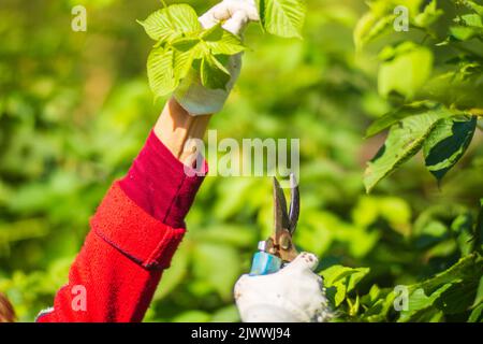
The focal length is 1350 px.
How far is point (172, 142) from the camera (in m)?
1.809
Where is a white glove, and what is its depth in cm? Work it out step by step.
Location: (283, 295)
Endpoints: (236, 301), (323, 289)
Apparent span = √((323 − 236)² + (301 − 289)²) = 88 px
Actual span ≈ 10.4 cm
Depth = focal length × actual span / apparent span = 1350 × 10.4 / 88 = 159.5 cm
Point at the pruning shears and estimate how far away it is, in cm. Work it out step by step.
Location: (280, 232)
Endpoints: (266, 274), (294, 176)
Apparent span = √((294 − 266)² + (274 − 176)²) = 102 px
Actual span ≈ 12.5 cm
Depth = focal length × actual span / apparent span = 1350 × 12.5 / 102 = 165.4 cm
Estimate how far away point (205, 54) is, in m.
1.670
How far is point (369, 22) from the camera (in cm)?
203.2
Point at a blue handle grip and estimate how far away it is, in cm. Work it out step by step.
Location: (264, 263)
Endpoints: (251, 267), (281, 260)
Apparent span = √((281 − 251)² + (267 − 260)²) = 31 px
Actual span ≈ 3.7 cm
Depth = focal length × actual span / apparent span = 1350 × 3.7 / 31 = 161.1 cm
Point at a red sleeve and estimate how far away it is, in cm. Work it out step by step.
Location: (128, 242)
Endpoints: (83, 319), (175, 158)
Apparent span = √((175 − 83)² + (319 − 158)²) = 185 px
Actual span ≈ 25.0 cm
Depth = focal length × actual span / apparent span = 1350 × 25.0 / 185 = 182.4 cm
